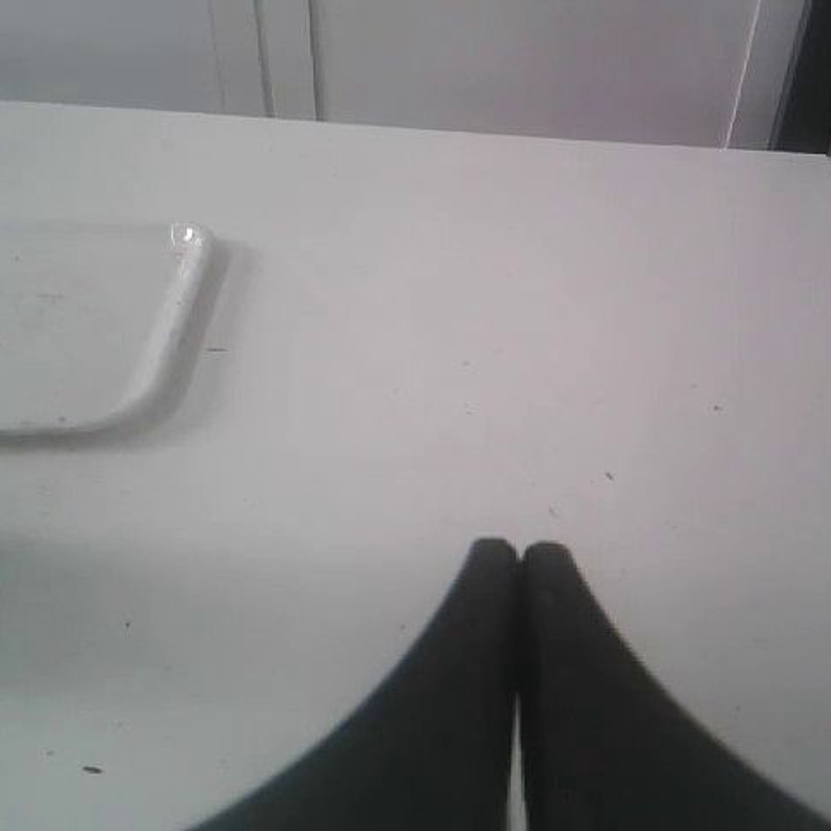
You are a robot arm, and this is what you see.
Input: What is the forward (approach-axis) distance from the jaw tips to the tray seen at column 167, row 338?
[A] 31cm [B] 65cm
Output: A
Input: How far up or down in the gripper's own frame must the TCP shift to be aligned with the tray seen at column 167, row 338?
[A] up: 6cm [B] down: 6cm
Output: B
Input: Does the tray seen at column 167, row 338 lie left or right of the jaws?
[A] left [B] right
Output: A
